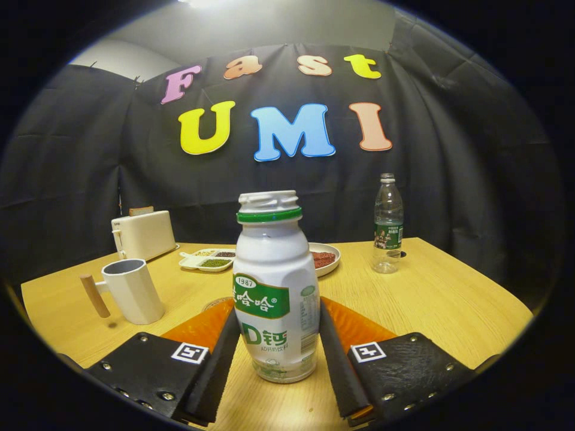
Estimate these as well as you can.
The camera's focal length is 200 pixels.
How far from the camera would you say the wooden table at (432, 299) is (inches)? 9.2 inches
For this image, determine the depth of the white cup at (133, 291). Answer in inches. 8.4 inches
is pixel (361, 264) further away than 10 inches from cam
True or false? true
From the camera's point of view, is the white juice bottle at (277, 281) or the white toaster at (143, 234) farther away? the white toaster
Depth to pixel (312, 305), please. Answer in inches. 4.2 inches
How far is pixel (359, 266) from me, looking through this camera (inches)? 17.2 inches
